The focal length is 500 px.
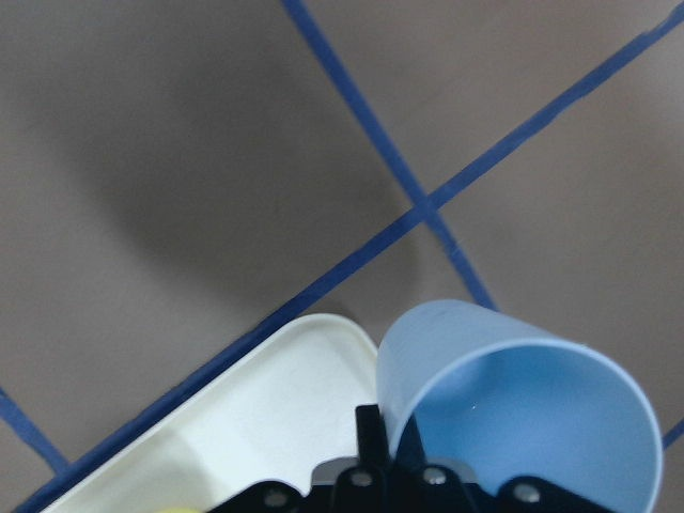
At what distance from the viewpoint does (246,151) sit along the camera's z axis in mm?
265

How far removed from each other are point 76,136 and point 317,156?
4.80 inches

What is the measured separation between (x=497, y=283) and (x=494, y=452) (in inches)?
5.20

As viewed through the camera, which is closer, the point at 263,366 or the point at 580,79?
the point at 263,366

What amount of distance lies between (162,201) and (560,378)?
20.4cm

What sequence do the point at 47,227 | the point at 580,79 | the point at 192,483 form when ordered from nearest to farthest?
the point at 47,227 → the point at 192,483 → the point at 580,79

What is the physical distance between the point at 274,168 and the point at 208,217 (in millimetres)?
44

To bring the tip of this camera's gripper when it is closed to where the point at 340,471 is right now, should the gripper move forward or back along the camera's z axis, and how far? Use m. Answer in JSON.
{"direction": "back", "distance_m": 0.037}

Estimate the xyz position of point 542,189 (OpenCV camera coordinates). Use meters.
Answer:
(0.121, -0.042, 0.304)

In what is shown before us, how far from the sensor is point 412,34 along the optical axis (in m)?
0.276

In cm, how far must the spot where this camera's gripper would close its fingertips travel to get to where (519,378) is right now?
6.9

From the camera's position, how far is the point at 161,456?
0.880 ft

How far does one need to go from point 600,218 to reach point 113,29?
0.981 ft

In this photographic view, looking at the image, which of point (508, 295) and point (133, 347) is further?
point (508, 295)

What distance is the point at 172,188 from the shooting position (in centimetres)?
25.9

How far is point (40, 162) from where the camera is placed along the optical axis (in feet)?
0.802

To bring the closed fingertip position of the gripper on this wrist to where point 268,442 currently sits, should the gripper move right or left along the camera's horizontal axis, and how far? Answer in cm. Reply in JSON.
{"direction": "left", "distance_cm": 5.6}

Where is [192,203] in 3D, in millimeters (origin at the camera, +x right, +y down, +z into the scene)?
(-80, -29, 262)

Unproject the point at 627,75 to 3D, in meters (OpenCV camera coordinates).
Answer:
(0.177, -0.114, 0.308)

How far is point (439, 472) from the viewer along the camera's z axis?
4.49 inches

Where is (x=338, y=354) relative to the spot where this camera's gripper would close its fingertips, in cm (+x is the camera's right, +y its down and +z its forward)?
(-1.6, -0.3, 12.3)

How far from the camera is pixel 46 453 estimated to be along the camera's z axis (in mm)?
258

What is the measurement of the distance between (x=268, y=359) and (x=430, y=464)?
0.550 feet

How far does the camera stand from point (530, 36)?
0.292 metres

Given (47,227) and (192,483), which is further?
(192,483)

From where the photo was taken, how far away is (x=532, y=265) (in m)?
0.309

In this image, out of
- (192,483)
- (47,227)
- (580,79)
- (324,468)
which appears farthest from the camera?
(580,79)
